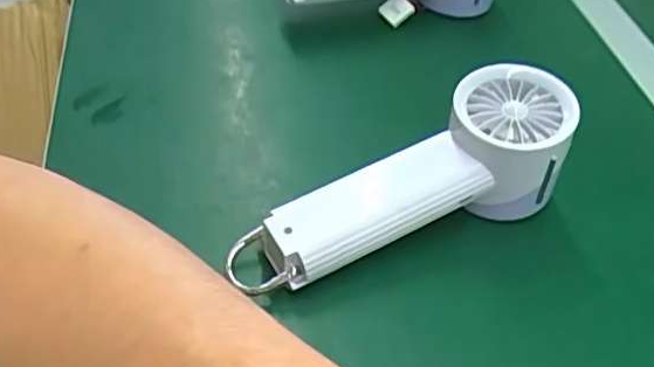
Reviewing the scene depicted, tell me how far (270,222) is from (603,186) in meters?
0.191

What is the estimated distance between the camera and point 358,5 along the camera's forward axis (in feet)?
1.593

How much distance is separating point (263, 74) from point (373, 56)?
96 millimetres

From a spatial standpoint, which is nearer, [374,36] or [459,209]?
[459,209]

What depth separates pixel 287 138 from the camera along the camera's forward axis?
1.316 ft

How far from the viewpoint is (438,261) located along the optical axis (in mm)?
339

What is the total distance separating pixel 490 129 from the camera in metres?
0.332

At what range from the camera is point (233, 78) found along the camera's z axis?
0.427m

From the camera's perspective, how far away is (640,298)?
0.337m

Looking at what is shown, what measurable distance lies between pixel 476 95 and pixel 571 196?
80 millimetres

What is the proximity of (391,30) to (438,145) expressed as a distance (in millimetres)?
178

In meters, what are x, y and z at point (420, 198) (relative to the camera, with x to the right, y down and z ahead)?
(0.046, 0.007, 0.322)

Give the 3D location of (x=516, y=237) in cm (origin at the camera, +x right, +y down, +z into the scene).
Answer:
(10.2, 2.9, 35.4)

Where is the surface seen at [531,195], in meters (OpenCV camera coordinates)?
(0.109, 0.007, 0.349)

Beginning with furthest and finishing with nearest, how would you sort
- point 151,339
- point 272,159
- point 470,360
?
point 272,159 > point 470,360 > point 151,339

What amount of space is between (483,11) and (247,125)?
0.736 feet

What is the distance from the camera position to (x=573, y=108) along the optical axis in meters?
0.333

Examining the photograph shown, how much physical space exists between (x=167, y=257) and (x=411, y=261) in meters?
0.137

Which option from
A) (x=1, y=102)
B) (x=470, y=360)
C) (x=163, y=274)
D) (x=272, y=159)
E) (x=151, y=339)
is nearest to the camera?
(x=151, y=339)

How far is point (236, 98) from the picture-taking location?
41.3 centimetres

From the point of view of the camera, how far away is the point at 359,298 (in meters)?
0.323

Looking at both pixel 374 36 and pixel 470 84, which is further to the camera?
pixel 374 36
